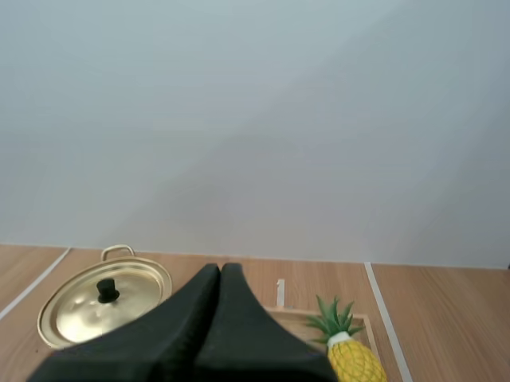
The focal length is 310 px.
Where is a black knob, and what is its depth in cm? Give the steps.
Position in the image: (108, 294)
Edges: (106, 279), (109, 302)
Size in the image = √((109 − 106)² + (302 − 279)²) = 23 px
Actual size ≈ 3.1 cm
Distance from the camera = focal length × actual size ÷ size in the image = 310 × 3.1 ÷ 23 = 41.8 cm
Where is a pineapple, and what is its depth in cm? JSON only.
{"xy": [355, 364], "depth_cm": 34.1}
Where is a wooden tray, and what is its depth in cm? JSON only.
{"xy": [291, 318], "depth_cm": 46.3}
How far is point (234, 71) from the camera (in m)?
0.460
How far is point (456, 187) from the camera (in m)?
0.514
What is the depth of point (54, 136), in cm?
53.7
